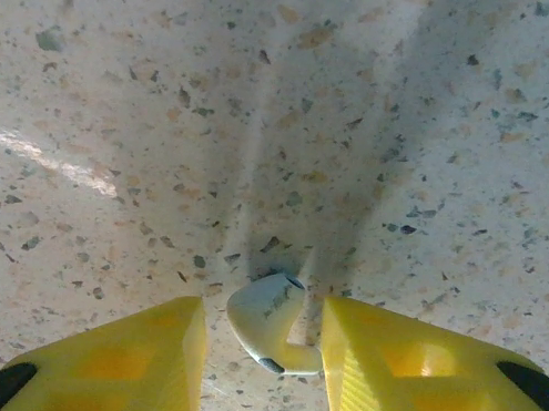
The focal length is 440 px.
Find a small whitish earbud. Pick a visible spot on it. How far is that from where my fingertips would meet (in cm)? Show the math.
Where the fingertips would meet: at (262, 316), depth ≈ 9.3 cm
Small whitish earbud: at (265, 308), depth ≈ 8.4 cm
Forward = object depth - fingertip depth = 8.4 - 9.3 = -0.9 cm
Right of the fingertips ≈ 0.1 cm
Down from the fingertips ≈ -0.5 cm
Total distance = sqrt(forward^2 + right^2 + down^2) = sqrt((-0.9)^2 + 0.1^2 + (-0.5)^2) = 1.0 cm
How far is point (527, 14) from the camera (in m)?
0.07
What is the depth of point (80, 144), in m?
0.08
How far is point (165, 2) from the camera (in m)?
0.07
